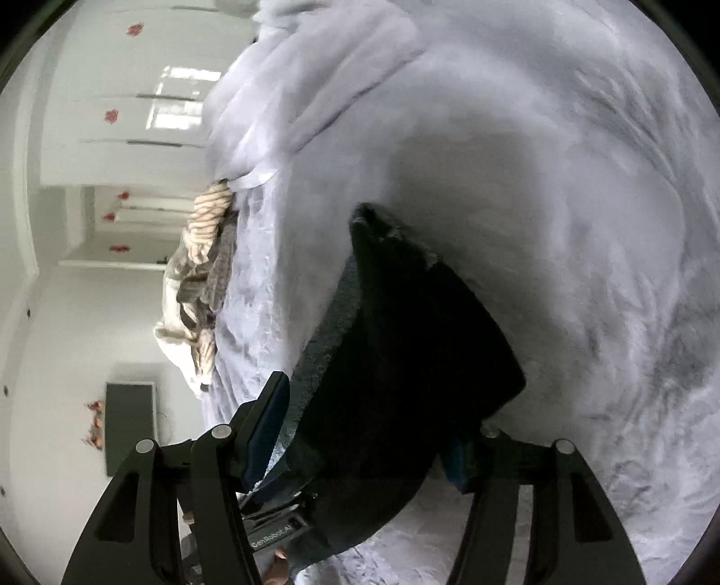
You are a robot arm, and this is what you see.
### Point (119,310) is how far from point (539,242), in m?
around 2.697 meters

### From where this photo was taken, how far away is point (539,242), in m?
around 0.097 meters

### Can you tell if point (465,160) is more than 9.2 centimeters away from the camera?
yes

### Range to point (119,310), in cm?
around 175.8 centimeters

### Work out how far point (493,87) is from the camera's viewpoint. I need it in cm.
around 10.8 centimeters

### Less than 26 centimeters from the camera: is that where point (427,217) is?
yes

